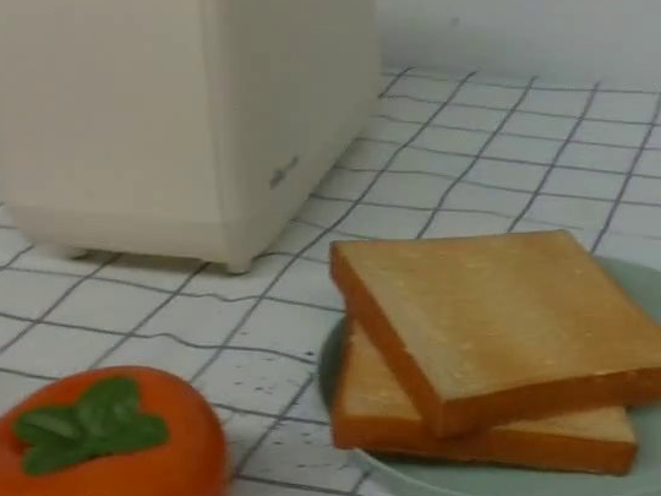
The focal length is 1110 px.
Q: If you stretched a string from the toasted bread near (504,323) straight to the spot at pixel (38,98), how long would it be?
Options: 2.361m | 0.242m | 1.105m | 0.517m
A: 0.242m
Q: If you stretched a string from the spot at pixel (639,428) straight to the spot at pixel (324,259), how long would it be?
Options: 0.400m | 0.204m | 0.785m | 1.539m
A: 0.204m
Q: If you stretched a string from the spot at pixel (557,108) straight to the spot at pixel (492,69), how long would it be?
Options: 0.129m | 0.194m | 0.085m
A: 0.085m
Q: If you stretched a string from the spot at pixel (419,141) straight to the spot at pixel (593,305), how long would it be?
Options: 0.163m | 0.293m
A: 0.293m
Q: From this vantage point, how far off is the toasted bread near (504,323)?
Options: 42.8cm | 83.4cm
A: 42.8cm
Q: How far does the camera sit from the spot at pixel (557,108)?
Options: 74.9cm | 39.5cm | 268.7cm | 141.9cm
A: 74.9cm
